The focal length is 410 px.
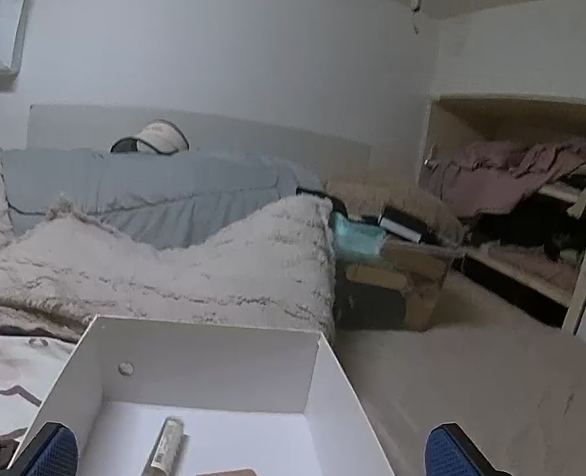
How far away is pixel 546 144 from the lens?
110.4cm

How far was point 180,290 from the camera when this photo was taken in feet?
1.89

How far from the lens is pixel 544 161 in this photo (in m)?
1.04

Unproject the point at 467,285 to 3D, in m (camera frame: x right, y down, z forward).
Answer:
(0.548, 0.132, 1.207)

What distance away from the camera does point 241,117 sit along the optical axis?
4.279ft

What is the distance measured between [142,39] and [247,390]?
44.71 inches

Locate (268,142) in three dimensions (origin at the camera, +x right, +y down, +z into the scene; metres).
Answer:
(-0.077, -0.319, 1.351)

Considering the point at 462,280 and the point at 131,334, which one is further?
the point at 462,280

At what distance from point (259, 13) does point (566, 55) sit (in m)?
0.94

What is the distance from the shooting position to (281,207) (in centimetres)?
71.3

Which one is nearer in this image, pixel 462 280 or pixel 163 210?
pixel 163 210

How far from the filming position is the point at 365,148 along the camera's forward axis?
146.3 cm

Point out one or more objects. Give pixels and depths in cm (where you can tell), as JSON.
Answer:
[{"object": "glass tube", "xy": [164, 454]}, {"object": "white open box", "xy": [210, 340], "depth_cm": 44.2}]

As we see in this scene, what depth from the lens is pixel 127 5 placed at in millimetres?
1088

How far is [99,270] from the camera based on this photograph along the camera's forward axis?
0.63 metres

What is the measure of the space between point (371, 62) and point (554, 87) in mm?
667

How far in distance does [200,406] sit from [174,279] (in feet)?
0.73

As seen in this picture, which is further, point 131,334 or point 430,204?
point 430,204
